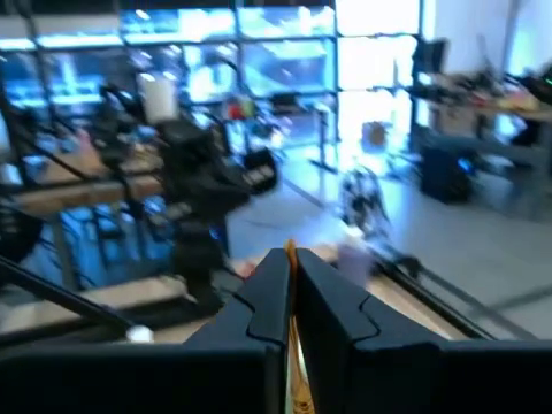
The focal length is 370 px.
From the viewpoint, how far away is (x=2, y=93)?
148.0cm

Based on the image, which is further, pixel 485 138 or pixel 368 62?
pixel 368 62

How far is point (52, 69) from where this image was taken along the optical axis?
372.8 cm

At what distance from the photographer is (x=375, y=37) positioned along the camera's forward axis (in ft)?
14.95

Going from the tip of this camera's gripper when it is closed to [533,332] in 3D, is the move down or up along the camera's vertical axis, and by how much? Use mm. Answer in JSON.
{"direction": "down", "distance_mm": 582}

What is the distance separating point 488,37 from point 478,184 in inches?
72.21

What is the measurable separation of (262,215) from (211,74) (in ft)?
6.24

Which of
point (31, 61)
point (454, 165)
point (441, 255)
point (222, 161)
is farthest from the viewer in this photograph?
point (31, 61)

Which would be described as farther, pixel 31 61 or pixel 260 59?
pixel 260 59

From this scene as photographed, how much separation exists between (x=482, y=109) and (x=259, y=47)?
2.45 meters

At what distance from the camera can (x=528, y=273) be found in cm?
229.7

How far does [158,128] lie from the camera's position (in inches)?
19.46

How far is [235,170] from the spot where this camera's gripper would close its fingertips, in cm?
36.0

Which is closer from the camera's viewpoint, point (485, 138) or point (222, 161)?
point (222, 161)

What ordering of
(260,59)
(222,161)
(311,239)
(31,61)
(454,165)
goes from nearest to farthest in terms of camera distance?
(222,161)
(311,239)
(454,165)
(31,61)
(260,59)

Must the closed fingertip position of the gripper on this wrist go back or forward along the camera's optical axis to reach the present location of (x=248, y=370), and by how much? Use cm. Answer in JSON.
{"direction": "back", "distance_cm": 7.6}

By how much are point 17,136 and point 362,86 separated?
13.239ft

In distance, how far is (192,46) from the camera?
409.8cm

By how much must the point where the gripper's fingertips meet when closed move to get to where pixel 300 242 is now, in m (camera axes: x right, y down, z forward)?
(0.177, 0.246, 2.732)

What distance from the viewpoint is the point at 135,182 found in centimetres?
150.4

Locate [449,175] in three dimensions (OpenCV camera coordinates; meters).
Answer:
(1.500, -0.277, 3.286)

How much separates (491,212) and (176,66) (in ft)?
11.35

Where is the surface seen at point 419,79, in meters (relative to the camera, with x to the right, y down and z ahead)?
(1.520, -1.354, 3.999)

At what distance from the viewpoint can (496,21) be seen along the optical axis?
13.212ft

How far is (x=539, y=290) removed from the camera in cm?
213.1

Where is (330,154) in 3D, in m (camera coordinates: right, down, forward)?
(0.686, -0.665, 4.760)

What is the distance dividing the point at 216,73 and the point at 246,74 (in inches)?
13.78
